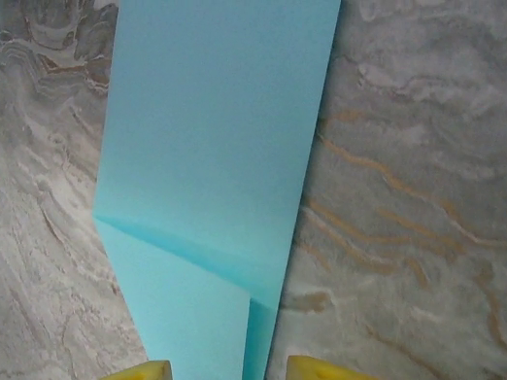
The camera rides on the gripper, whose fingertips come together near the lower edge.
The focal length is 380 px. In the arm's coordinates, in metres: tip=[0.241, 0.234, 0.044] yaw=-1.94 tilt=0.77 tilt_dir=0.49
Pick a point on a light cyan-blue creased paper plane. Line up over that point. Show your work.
Light cyan-blue creased paper plane: at (217, 84)
Spot straight below the gripper: (285, 349)
Gap right in the picture ~ -0.021 m
Gap up in the picture ~ 0.086 m
Picture right, in the arm's axes = (cos(yaw), sin(yaw)) = (cos(-1.94), sin(-1.94)) = (-0.361, -0.933)
Picture up, in the arm's axes = (-sin(yaw), cos(yaw)) = (0.933, -0.361)
Move = gap right * picture right + gap up * picture up = -0.021 * (-0.361, -0.933) + 0.086 * (0.933, -0.361) = (0.088, -0.011) m
Target = tip + move = (0.241, 0.234) + (0.088, -0.011) = (0.329, 0.223) m
Distance to move = sqrt(0.088**2 + (-0.011)**2) = 0.089 m
Lined up before the move (within 0.02 m)? 0.089 >= 0.02, so no
